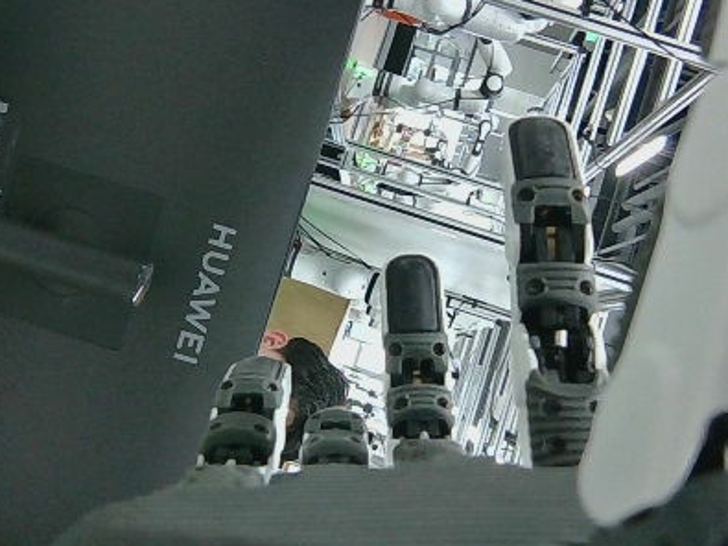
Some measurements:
Q: 10 centimetres — is pixel (x=727, y=17) closer than that to the camera?
A: yes
Q: What's the depth to pixel (x=74, y=218)? Report lengths in centimetres.
A: 64.4 centimetres
Q: How far would I have to move to get from pixel (x=566, y=386) to pixel (x=74, y=218) in a straight line? Report lengths in centimetres.
A: 53.7 centimetres
Q: In this picture, how far from the camera is pixel (x=260, y=395)? Report lengths in centimetres.
A: 20.8 centimetres
Q: Estimate the camera's range to pixel (x=146, y=327). Report lengths in centimetres.
A: 63.6 centimetres
